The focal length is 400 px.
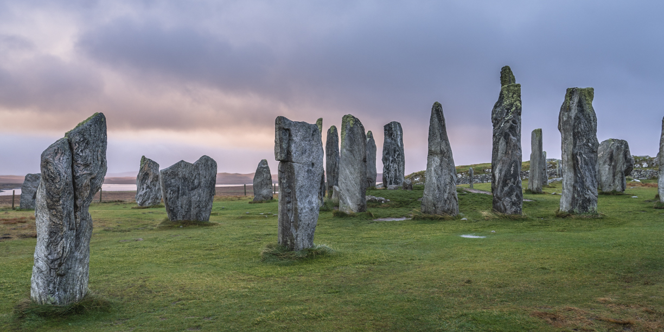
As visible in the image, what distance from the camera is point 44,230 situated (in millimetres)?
4843

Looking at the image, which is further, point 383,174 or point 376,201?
point 383,174

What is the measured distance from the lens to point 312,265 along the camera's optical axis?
744 centimetres

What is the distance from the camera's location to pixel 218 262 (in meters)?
7.90

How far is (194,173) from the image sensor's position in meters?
14.4

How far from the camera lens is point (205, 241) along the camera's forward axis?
414 inches

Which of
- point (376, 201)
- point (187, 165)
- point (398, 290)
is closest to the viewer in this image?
point (398, 290)

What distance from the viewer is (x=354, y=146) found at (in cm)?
1527

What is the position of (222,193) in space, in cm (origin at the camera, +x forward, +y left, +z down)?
(4970, 1350, 346)

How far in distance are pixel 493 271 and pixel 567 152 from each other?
8.99 meters

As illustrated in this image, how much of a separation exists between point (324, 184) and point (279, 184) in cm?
1326

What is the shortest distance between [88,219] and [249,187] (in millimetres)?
76179

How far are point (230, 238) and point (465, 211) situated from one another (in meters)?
9.21

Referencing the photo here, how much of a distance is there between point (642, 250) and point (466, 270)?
150 inches

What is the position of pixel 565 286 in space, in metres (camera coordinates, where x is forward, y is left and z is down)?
(5.57, -3.28, 1.70)

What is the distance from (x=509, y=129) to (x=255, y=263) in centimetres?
997

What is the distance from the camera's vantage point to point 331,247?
9077 mm

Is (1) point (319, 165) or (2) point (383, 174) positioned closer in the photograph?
(1) point (319, 165)

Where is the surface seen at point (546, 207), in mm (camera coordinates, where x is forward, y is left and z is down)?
(15940, -8611, 1672)

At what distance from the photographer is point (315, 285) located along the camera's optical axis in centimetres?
610

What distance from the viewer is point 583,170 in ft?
42.3

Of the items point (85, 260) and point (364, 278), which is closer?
point (85, 260)

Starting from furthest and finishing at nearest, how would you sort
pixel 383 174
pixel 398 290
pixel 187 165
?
pixel 383 174 > pixel 187 165 > pixel 398 290
